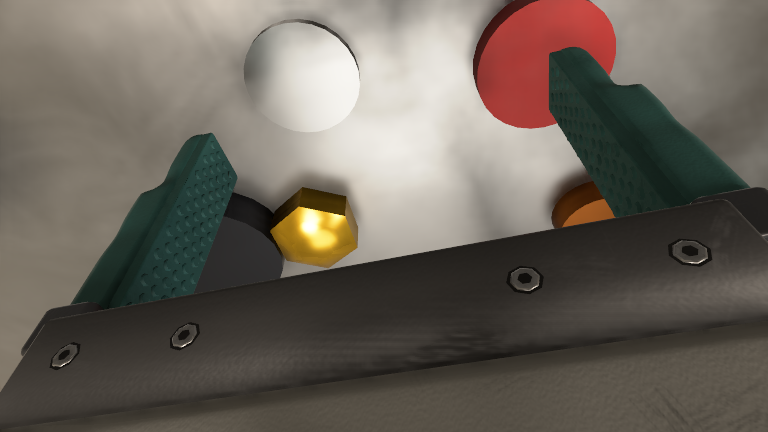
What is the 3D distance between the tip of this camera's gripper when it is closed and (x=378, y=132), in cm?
4.9

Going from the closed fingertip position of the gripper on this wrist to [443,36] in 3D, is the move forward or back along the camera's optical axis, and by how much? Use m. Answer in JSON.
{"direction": "forward", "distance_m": 0.022}

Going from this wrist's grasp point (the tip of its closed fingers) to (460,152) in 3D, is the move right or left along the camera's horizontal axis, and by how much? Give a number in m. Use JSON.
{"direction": "right", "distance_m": 0.037}

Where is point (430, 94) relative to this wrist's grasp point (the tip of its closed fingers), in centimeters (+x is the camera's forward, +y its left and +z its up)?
(3.8, -2.1, 1.9)

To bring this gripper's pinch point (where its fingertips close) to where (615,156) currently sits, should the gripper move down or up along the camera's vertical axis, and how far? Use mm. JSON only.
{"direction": "down", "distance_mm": 19}

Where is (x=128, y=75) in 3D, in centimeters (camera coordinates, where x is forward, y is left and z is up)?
(17.9, 10.3, 5.7)

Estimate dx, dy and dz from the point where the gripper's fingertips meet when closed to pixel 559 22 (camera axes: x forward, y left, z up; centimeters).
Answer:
(1.0, -6.5, 3.7)

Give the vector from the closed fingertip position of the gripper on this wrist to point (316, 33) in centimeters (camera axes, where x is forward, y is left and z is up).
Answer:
(1.6, 2.3, 3.6)

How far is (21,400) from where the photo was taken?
6.5 cm

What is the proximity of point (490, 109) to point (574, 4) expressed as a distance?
0.152ft

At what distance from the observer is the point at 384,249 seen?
9.75 inches

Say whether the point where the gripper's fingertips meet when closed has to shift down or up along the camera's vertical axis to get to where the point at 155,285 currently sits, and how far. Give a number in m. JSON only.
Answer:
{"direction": "down", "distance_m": 0.049}

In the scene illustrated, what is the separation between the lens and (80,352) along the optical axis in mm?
70

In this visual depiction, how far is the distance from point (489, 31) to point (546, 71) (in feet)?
0.090

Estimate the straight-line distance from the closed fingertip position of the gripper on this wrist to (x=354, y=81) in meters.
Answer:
0.038

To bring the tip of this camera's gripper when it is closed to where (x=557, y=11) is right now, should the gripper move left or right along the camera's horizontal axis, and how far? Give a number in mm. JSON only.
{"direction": "right", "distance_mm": 63}

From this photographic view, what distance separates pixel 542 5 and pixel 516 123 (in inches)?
1.83

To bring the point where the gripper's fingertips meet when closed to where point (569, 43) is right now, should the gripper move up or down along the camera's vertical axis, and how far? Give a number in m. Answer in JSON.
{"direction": "up", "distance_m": 0.032}

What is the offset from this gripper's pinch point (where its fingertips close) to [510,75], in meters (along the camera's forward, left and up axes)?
(0.022, -0.051, 0.022)

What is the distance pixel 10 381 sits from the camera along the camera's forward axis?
69mm
